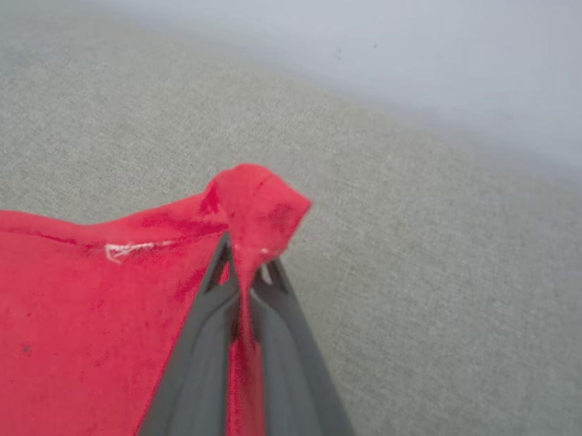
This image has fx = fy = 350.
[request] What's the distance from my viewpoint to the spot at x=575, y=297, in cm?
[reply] 23.3
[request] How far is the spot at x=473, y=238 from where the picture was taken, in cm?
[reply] 24.5
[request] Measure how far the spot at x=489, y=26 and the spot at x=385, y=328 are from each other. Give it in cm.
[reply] 32.1
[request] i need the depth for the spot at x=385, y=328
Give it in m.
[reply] 0.200
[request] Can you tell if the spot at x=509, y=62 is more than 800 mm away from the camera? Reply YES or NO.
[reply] NO
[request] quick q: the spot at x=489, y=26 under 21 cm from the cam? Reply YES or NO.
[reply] NO
